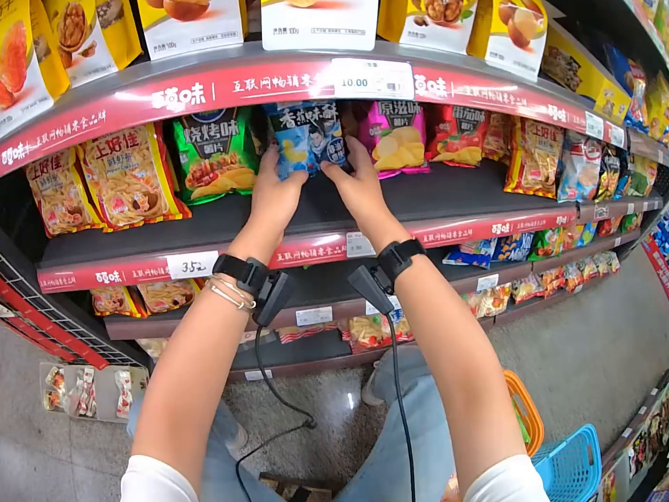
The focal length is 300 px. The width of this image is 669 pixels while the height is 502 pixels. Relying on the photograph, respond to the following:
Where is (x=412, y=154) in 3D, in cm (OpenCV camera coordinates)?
(14.0, -16.8, 48.9)

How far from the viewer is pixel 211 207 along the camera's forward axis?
1.495ft

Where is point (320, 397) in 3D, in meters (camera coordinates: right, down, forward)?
(-0.039, 0.477, 0.882)

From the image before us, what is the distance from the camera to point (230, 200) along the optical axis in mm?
458

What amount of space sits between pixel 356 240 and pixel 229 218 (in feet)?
0.70

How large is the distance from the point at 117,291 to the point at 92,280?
17.1 centimetres

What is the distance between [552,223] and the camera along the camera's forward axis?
0.54 m

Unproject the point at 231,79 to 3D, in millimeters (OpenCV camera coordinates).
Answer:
(-100, -172, 246)

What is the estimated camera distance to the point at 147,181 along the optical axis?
35.4cm

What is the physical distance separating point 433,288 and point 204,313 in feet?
0.77

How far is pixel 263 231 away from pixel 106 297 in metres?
0.49

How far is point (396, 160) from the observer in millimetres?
487

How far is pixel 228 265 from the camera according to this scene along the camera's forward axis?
11.31 inches

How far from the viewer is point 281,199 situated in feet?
1.06

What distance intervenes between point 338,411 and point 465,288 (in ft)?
1.84

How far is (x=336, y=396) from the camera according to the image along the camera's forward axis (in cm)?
88.8

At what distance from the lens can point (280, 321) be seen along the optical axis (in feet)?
2.05
